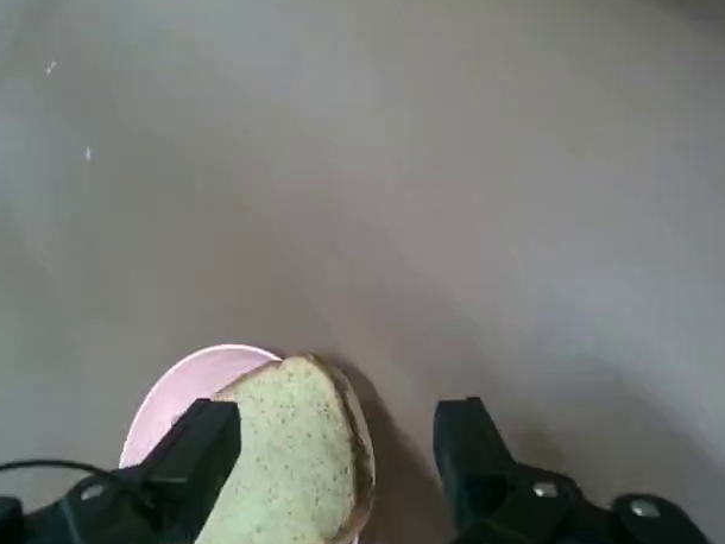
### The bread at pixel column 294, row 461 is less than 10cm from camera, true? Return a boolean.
false

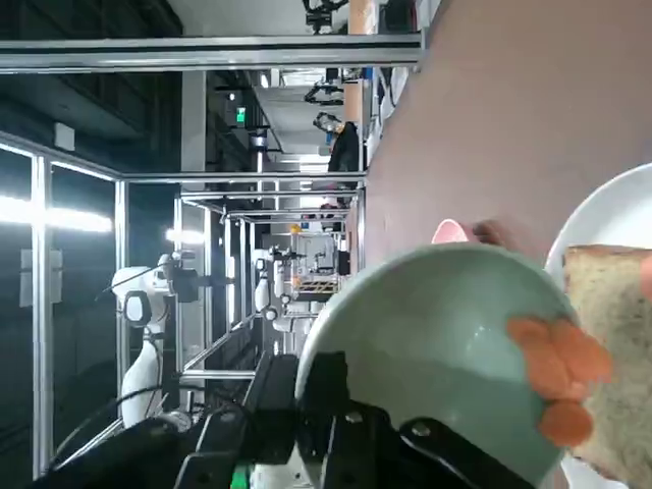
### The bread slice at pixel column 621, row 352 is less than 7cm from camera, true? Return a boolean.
false

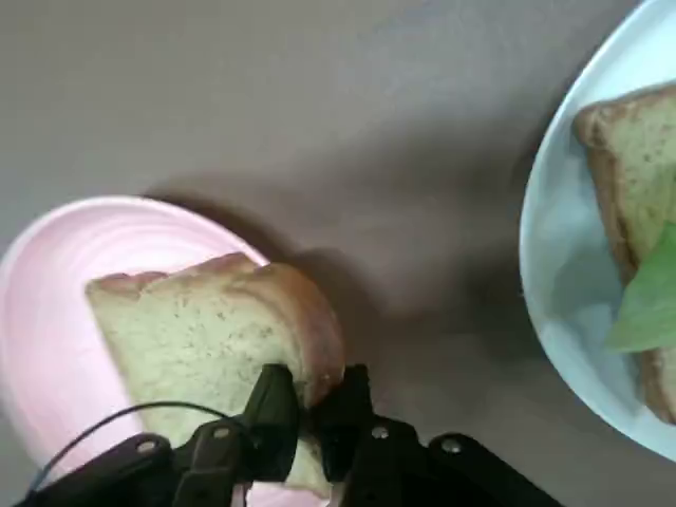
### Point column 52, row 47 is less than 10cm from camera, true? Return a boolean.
false

